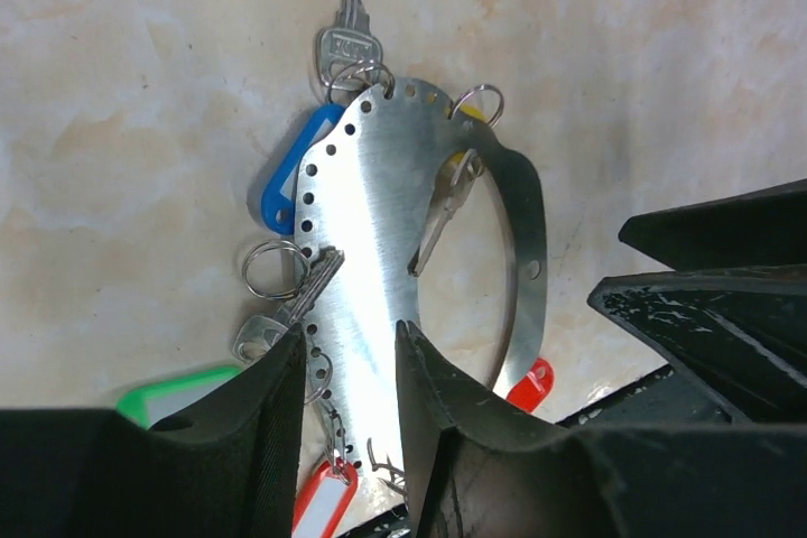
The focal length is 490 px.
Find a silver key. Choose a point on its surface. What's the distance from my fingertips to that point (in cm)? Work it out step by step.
Where the fingertips would meet: at (353, 332), depth ~ 14.9 cm
Silver key: at (263, 330), depth ~ 16.7 cm
Ahead = object depth - fingertip depth = 16.7 - 14.9 = 1.8 cm
Right of the fingertips ~ -3.1 cm
Down from the fingertips ~ 0.2 cm
Straight-line distance = sqrt(ahead**2 + right**2 + down**2) = sqrt(1.8**2 + (-3.1)**2 + 0.2**2) = 3.6 cm
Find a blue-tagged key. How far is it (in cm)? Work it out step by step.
Position in the image: (277, 206)
Edges: (271, 228), (322, 105)
Span in the image = sqrt((322 - 271)**2 + (228 - 105)**2) = 133 px
Real span ~ 4.5 cm
Distance = focal length * real span / span in the image = 490 * 4.5 / 133 = 16.6 cm
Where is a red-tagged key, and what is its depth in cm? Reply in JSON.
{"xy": [323, 499], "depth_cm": 19.8}
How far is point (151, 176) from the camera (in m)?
0.149
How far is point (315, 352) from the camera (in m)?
0.182
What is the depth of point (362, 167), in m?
0.173
